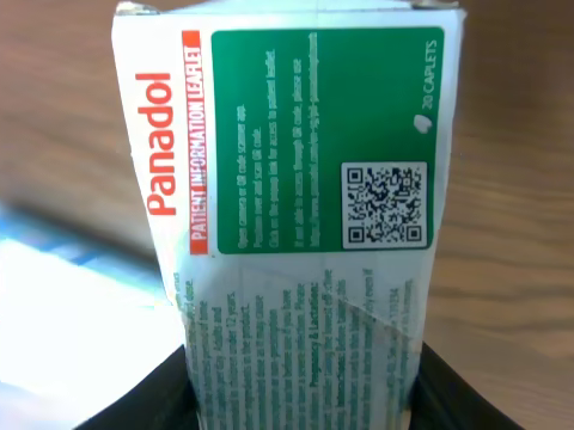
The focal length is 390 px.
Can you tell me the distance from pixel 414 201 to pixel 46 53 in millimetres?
276

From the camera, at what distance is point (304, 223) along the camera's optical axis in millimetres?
64

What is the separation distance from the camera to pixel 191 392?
0.234ft

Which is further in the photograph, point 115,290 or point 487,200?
point 115,290

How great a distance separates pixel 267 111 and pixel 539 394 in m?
0.28

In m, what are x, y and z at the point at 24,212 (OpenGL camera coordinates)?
(-0.189, 0.002, -0.286)

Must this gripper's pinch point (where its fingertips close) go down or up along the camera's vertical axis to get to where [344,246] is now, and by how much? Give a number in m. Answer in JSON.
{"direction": "up", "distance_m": 0.029}

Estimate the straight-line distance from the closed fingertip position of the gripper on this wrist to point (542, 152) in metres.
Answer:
0.19

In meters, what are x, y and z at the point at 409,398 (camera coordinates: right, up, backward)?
(0.023, -0.034, -0.071)

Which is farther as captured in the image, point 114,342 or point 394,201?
point 114,342

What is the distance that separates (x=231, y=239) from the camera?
6.5cm

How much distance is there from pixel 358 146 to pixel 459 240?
193mm

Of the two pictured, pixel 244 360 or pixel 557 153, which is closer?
pixel 244 360

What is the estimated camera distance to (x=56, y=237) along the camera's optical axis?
285 mm

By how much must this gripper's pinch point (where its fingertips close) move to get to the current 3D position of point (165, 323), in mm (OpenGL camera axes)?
(-80, -34, -153)

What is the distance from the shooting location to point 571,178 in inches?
8.15

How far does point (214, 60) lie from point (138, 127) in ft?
0.05

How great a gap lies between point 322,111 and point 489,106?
0.19 meters

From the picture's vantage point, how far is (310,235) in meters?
0.06

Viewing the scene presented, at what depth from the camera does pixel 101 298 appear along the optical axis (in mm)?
252

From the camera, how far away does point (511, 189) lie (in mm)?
215

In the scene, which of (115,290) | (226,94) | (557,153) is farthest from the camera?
(115,290)

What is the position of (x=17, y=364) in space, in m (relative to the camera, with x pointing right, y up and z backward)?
(-0.194, -0.108, -0.286)

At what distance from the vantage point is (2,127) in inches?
10.69

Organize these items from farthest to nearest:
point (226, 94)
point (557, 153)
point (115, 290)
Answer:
1. point (115, 290)
2. point (557, 153)
3. point (226, 94)

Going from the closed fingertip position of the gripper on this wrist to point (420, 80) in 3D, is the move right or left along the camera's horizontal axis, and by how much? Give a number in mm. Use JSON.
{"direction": "right", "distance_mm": 17}
